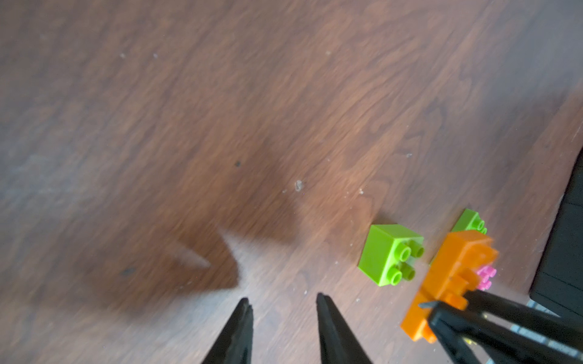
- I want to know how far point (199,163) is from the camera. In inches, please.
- About 3.2in.
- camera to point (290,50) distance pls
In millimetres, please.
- About 83mm.
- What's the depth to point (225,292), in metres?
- About 0.103m.
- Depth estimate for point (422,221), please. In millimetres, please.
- About 169mm.
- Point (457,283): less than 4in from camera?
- No.
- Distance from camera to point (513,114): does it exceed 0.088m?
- Yes.
